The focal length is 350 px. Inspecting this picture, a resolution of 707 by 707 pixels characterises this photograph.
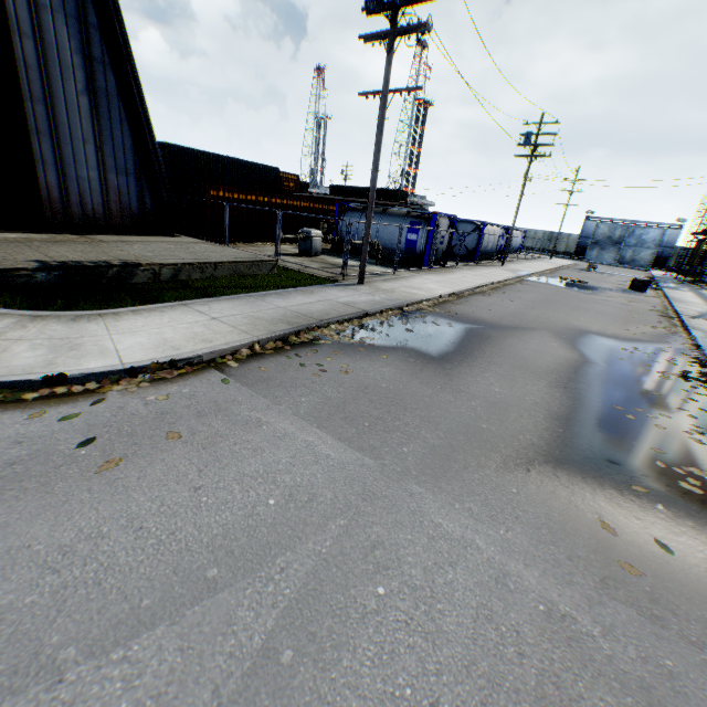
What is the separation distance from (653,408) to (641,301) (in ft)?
56.3

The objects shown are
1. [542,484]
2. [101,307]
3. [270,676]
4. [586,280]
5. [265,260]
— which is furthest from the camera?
[586,280]

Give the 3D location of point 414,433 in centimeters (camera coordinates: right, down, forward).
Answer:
(82, 107, 474)

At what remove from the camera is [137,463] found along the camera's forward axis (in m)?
3.63

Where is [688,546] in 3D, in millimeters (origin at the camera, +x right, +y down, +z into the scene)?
(3294, 1894, 3473)

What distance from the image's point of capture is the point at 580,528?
11.6 ft

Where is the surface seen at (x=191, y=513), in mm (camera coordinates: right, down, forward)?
(-1442, 1423, 3150)

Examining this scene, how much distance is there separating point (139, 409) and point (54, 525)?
1.80 m

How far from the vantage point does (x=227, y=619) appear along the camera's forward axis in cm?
239

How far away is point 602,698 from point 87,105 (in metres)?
18.4

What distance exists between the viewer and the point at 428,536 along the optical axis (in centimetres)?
322

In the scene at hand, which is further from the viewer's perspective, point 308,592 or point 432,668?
point 308,592

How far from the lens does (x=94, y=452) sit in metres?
3.71

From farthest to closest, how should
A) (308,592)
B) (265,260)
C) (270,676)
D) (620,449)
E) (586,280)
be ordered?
(586,280) > (265,260) > (620,449) > (308,592) > (270,676)

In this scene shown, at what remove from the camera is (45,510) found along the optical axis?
2998 mm

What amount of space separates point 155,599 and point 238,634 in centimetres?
65

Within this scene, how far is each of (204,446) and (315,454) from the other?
1247 millimetres

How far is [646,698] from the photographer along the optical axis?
225 cm

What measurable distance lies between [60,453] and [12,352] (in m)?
2.60

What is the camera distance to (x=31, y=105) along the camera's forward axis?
446 inches

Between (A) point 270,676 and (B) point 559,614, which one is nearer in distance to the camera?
(A) point 270,676

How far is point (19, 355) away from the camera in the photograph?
5055mm

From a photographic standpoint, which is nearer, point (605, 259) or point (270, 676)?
point (270, 676)
